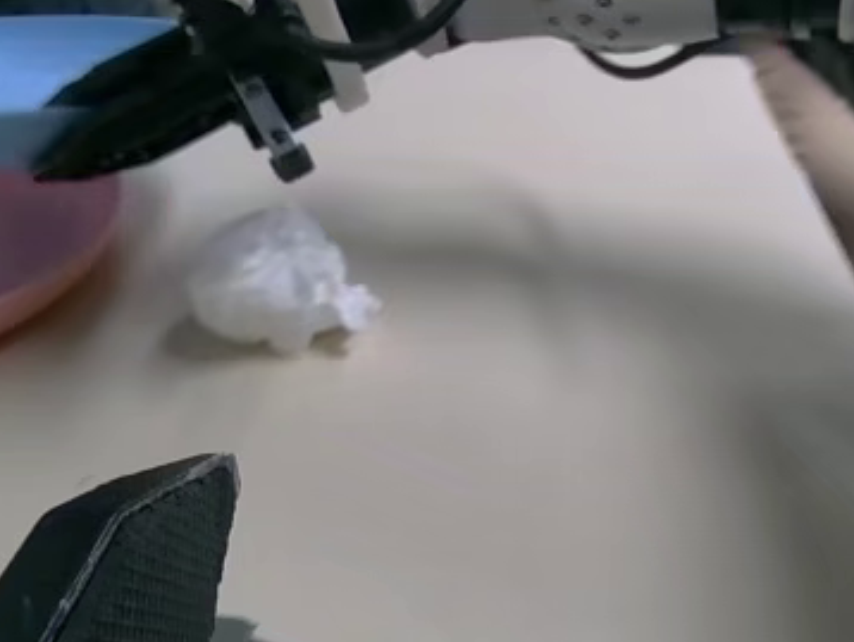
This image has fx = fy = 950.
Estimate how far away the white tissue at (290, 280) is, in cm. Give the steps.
Actual size ≈ 5.4 cm
Edges: (220, 334), (336, 246)
Apparent size = √((336 - 220)² + (334 - 246)²) = 146 px
Distance = focal length · actual size / apparent size = 950 · 5.4 / 146 = 35.1 cm
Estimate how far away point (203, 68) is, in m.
0.317
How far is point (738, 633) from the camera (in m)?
0.241
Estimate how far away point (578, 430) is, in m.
0.305
